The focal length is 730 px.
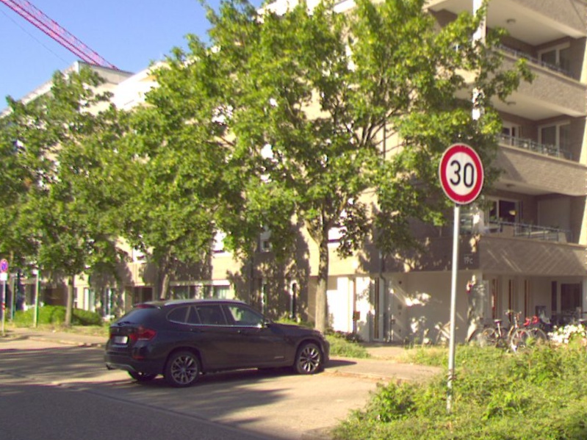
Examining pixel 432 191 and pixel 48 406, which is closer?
pixel 48 406

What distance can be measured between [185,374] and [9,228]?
70.0ft

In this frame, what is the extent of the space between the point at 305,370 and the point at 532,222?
1565 cm

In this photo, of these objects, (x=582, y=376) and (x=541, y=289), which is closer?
(x=582, y=376)

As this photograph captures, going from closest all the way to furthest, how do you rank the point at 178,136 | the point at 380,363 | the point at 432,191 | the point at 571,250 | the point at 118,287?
the point at 380,363 → the point at 178,136 → the point at 432,191 → the point at 571,250 → the point at 118,287

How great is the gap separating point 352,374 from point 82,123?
78.2 feet

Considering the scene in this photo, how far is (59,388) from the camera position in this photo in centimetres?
1414

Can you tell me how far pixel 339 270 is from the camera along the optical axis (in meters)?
27.4

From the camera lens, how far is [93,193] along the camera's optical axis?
27.0 meters

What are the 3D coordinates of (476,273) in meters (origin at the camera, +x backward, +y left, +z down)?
(-22.22, -5.70, 1.61)

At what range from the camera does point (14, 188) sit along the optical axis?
114 ft

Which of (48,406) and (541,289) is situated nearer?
(48,406)

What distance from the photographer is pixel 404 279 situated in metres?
25.6

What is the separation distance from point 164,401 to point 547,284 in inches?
777

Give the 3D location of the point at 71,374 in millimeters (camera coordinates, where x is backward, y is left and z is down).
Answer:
(-16560, 4763, 3300)

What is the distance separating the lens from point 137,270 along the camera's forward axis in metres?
42.1

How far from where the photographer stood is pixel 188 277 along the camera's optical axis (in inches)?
1464

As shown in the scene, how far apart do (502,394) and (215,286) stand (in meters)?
28.1

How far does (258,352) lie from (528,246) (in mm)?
12535

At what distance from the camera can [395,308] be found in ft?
82.8

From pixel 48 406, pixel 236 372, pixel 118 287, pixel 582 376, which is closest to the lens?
pixel 582 376

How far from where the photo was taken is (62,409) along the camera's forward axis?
1100 centimetres

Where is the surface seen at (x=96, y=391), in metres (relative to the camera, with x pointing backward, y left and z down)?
(-13.20, 3.39, 2.94)
